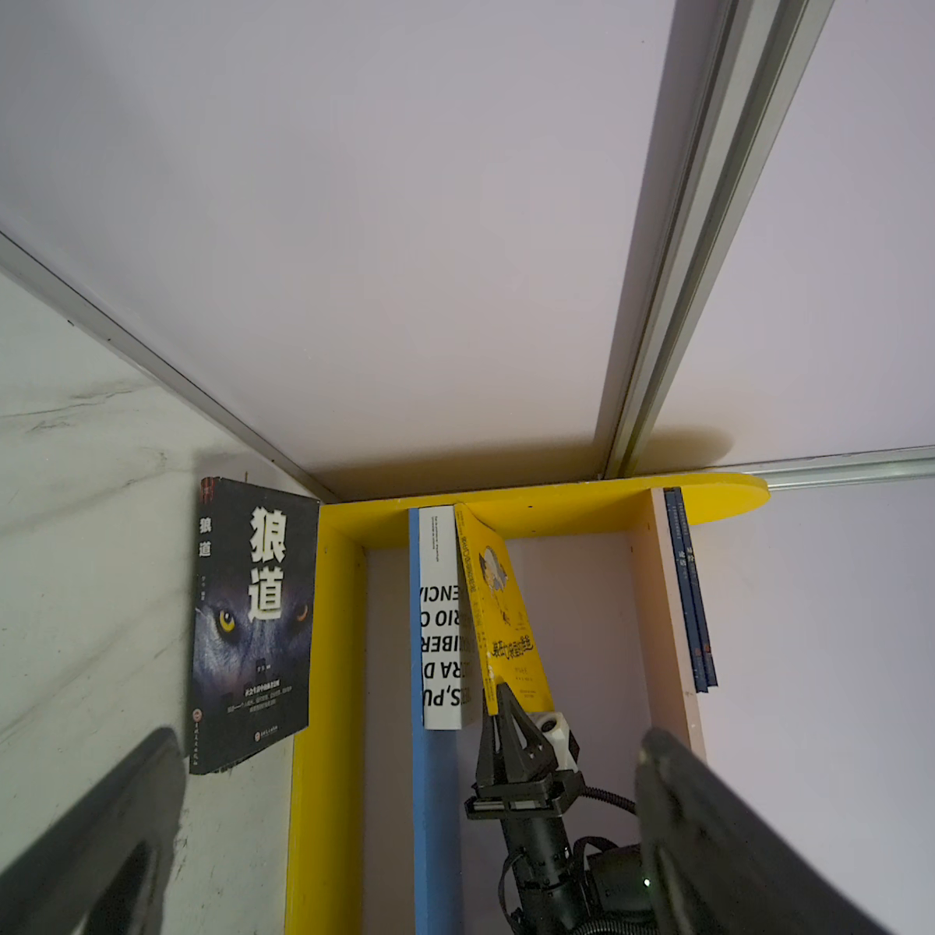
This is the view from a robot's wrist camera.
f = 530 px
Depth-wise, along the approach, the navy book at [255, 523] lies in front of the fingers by 33.2 centimeters.
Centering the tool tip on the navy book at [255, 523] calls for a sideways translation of 13.6 centimeters left.
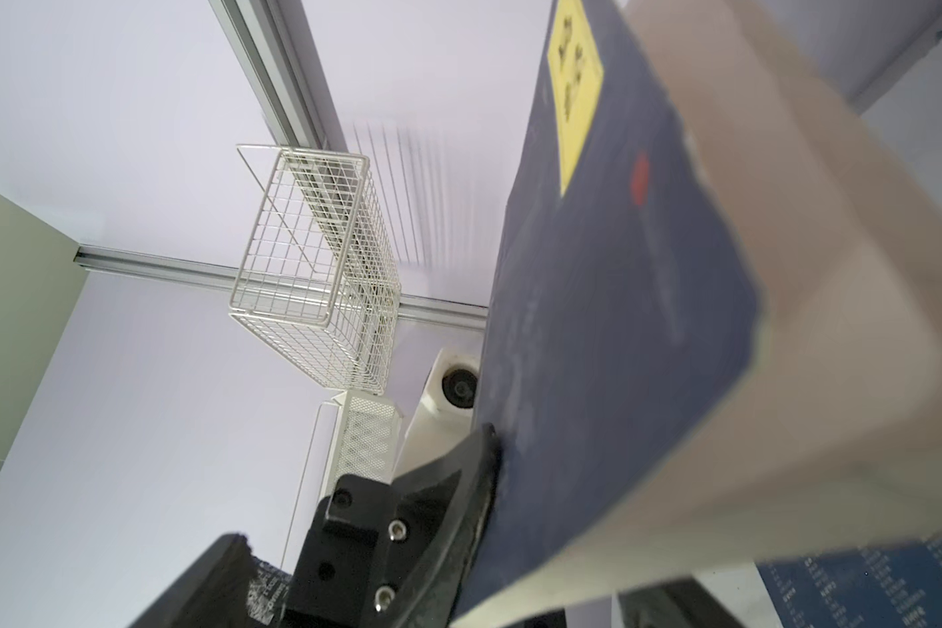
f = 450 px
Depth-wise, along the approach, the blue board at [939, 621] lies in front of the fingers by 4.0 centimeters.
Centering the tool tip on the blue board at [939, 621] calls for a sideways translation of 20.3 centimeters right.
